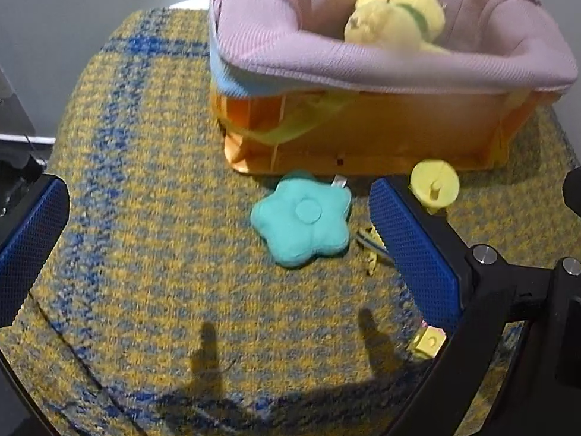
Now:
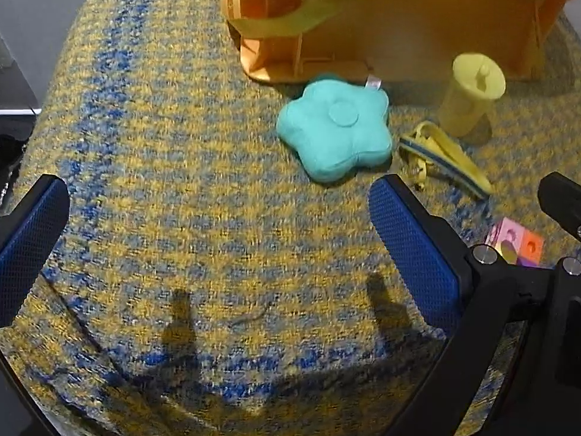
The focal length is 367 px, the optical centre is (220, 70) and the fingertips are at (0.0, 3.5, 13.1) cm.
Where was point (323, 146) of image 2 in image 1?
[287, 240]
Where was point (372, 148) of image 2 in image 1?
[329, 242]
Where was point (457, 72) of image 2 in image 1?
[413, 181]
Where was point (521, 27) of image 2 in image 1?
[487, 129]
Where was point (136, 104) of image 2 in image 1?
[131, 185]
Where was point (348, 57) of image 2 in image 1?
[321, 153]
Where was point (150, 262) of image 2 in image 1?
[141, 322]
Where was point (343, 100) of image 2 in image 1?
[309, 198]
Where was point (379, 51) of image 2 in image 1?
[350, 148]
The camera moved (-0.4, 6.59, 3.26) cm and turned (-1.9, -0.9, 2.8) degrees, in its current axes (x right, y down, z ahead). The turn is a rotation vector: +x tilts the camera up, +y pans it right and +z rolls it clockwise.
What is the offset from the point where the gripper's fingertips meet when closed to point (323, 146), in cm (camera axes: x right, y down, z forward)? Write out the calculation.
In image 1: (287, 240)
Lens distortion: too large to triangulate
Estimated depth ≈ 21.5 cm
Right of the camera ≈ 6.3 cm
Down from the camera ≈ 4.6 cm
Offset = (right, down, depth) − fingertips = (6.3, 4.6, 21.5) − (0.0, 3.5, 13.1) = (6.3, 1.1, 8.4) cm
Between the fingers? no
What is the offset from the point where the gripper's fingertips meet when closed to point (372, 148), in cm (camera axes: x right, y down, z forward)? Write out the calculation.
In image 1: (329, 242)
Lens distortion: too large to triangulate
Estimated depth ≈ 21.1 cm
Right of the camera ≈ 9.4 cm
Down from the camera ≈ 4.9 cm
Offset = (right, down, depth) − fingertips = (9.4, 4.9, 21.1) − (0.0, 3.5, 13.1) = (9.4, 1.4, 8.0) cm
Between the fingers? no
